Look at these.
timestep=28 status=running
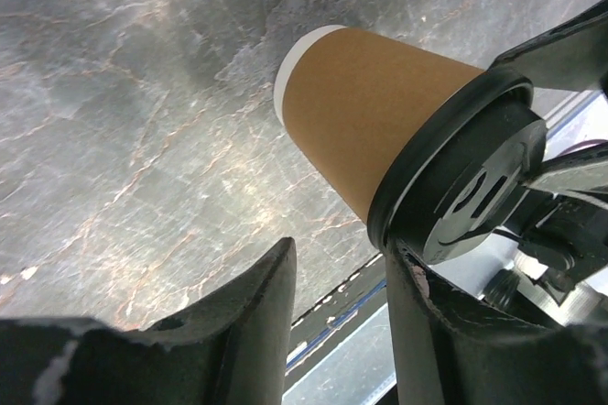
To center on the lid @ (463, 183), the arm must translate right.
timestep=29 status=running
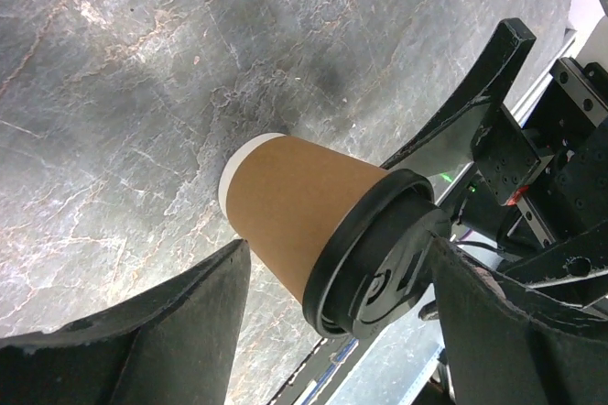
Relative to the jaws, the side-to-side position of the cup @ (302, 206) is 1.7 cm left.
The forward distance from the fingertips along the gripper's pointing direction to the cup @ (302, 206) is 2.9 cm.
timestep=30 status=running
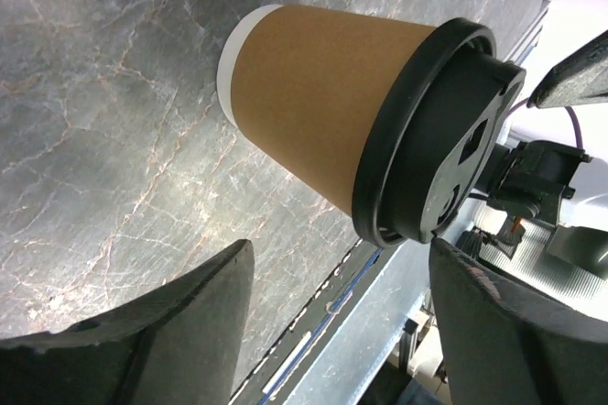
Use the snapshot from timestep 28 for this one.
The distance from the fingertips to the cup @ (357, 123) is 4.5 cm.
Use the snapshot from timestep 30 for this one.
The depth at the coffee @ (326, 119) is 12.9 cm.
